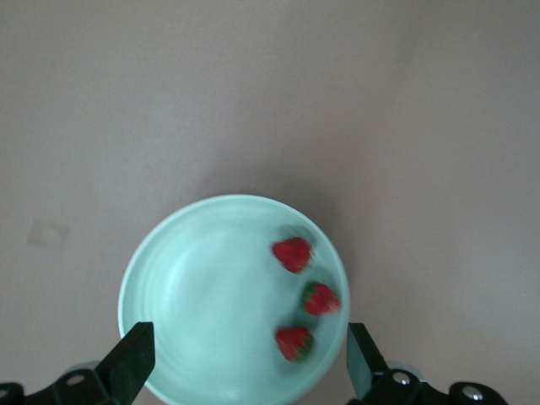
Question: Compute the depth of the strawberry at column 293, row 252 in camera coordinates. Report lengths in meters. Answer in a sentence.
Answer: The strawberry at column 293, row 252 sits 0.282 m from the camera.

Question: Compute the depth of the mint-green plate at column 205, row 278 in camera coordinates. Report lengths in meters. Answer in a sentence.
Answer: The mint-green plate at column 205, row 278 sits 0.293 m from the camera.

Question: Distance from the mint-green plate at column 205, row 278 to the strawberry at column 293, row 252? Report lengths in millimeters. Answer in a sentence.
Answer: The straight-line distance between the strawberry at column 293, row 252 and the mint-green plate at column 205, row 278 is 82 mm.

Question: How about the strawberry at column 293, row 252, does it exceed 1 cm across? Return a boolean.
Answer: true

